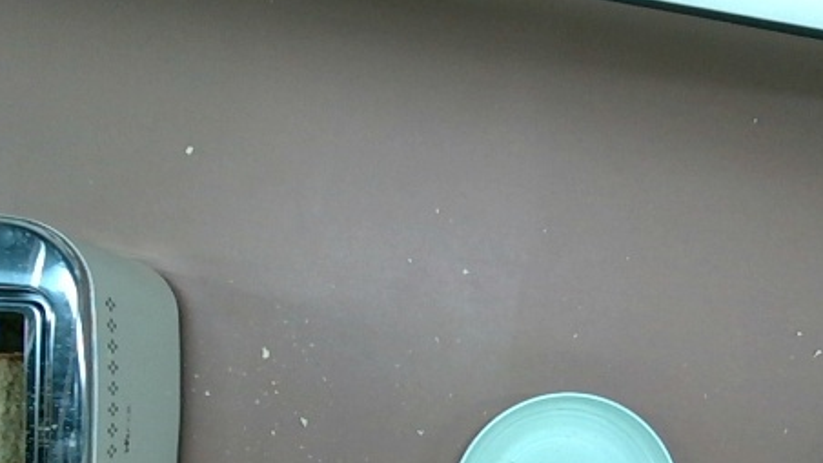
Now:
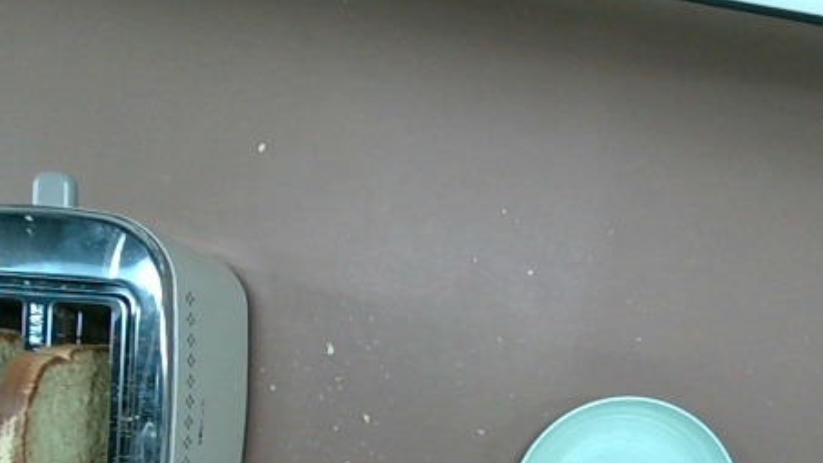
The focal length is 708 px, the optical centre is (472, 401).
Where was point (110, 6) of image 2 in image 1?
[25, 5]
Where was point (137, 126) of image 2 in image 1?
[59, 129]
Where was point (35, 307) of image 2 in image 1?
out of view
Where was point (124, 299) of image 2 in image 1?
[38, 306]
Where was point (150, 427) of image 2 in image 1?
[69, 436]
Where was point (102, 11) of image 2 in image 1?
[18, 11]
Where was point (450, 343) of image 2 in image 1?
[387, 344]
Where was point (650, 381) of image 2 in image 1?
[588, 377]
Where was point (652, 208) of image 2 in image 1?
[585, 206]
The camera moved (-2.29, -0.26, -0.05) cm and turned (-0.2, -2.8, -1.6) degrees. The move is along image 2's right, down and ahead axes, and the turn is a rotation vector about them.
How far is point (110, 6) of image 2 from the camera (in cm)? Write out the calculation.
In image 1: (25, 5)
Lens distortion: small
Without the rotation = (25, 5) rotated by (0.2, 2.8, 1.6) degrees = (82, 2)
Parallax in x = 82 - 110 = -28 px
Pixels from centre = 82 - 472 = -390 px
Depth = (focal length * move right - pixels from centre * move ahead) / parallax = (708 * (-2.29) - (-390) * (-0.05)) / (-28) = (-1621.32 - 19.5) / (-28) = -1640.82 / (-28) = 58.6 cm
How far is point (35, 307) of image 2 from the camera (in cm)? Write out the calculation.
In image 1: out of view, so can't triangulate
Depth ≈ 41.0 cm
